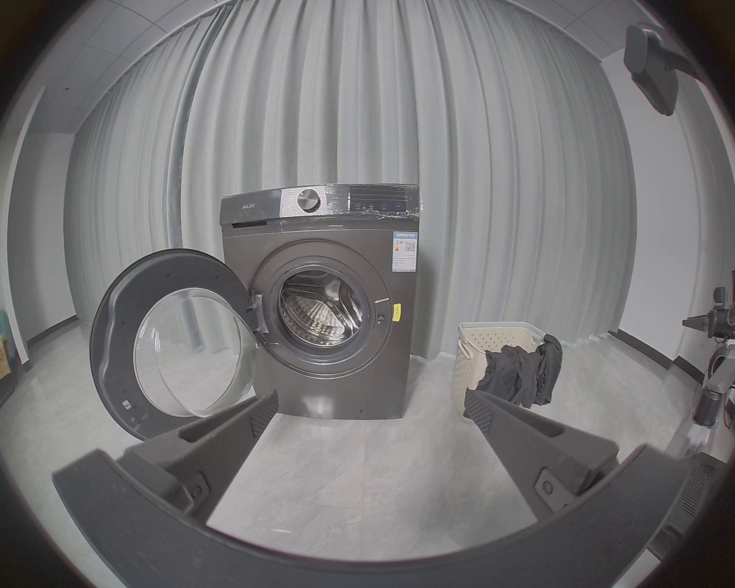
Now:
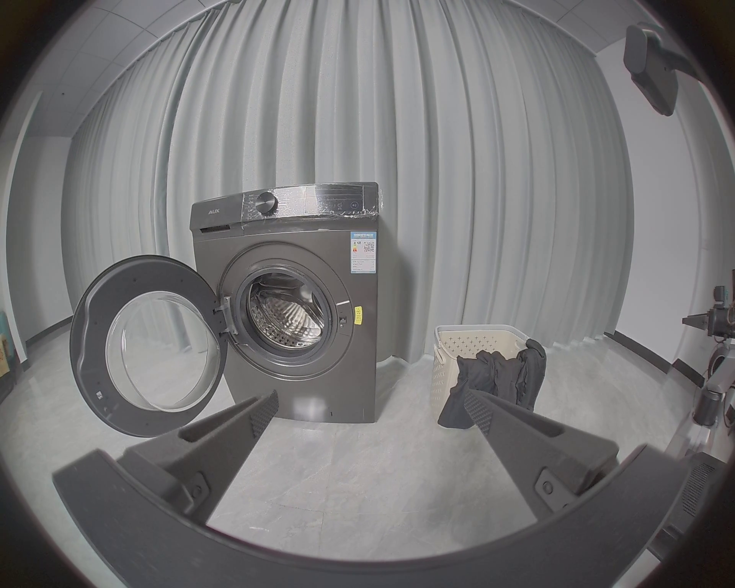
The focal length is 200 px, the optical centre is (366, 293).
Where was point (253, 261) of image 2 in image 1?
[290, 258]
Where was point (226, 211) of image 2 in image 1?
[263, 206]
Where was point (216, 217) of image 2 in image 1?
[250, 212]
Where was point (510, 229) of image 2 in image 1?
[523, 231]
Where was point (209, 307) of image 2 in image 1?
[243, 305]
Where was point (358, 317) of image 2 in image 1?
[396, 314]
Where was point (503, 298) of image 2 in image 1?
[516, 297]
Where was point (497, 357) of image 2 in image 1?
[520, 351]
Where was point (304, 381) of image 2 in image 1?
[336, 379]
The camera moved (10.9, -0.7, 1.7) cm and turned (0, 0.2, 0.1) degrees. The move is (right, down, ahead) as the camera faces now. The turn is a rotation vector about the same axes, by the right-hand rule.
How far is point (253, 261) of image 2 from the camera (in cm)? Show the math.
Same point in image 1: (290, 258)
Lens distortion: too large to triangulate
Estimated depth ~ 53.2 cm
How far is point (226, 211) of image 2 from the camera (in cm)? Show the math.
Same point in image 1: (263, 206)
Lens distortion: too large to triangulate
Estimated depth ~ 47.8 cm
